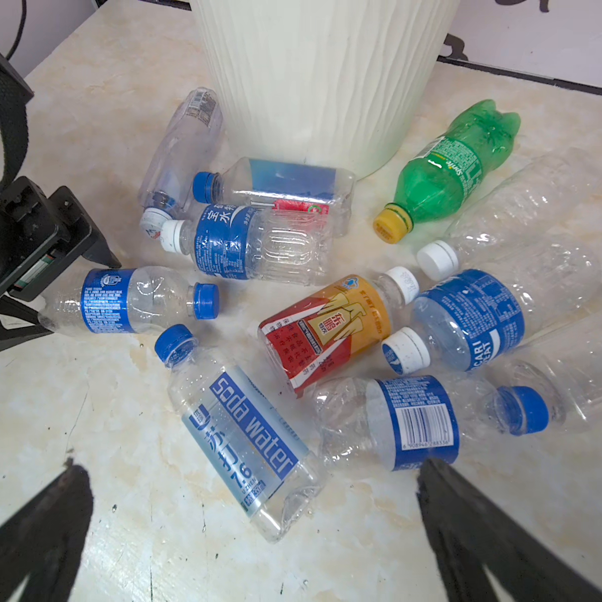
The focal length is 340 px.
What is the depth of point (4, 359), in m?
0.337
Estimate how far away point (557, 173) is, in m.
0.283
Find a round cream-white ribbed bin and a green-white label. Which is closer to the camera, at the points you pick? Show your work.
Round cream-white ribbed bin: pixel (319, 67), depth ≈ 25.2 cm
Green-white label: pixel (450, 153), depth ≈ 30.1 cm
Depths: 25.2 < 30.1
Answer: round cream-white ribbed bin
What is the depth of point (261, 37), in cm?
24.4
